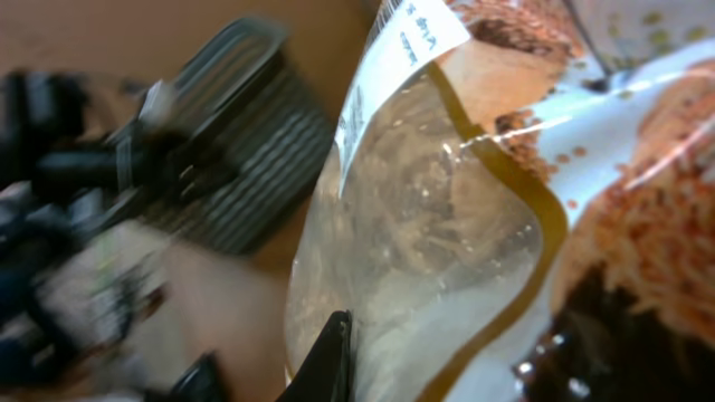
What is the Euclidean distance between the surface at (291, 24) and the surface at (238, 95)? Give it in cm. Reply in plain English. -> The real-world distance between the surface at (291, 24) and the surface at (238, 95) is approximately 52.7cm.
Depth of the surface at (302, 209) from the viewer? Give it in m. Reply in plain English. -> The surface at (302, 209) appears at a camera distance of 0.755m.
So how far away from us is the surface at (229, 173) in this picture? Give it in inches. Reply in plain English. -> Relative to the camera, the surface at (229, 173) sits at a depth of 17.3in.
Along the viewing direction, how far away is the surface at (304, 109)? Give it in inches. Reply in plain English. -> The distance between the lens and the surface at (304, 109) is 25.3in.
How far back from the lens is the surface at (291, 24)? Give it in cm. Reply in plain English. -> Measured from the camera, the surface at (291, 24) is 98.9cm away.
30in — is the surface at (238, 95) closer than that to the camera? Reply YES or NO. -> YES
